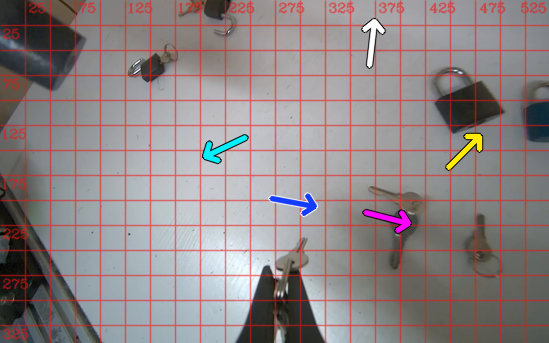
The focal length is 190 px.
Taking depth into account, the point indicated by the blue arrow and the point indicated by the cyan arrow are 0.134 m apart.
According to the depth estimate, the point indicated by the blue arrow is 0.173 m from the camera.
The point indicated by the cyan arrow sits 0.221 m from the camera.
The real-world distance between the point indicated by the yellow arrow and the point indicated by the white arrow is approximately 0.141 m.
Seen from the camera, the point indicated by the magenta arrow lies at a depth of 0.148 m.
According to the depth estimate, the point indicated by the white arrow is 0.198 m from the camera.
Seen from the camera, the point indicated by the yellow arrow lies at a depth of 0.149 m.
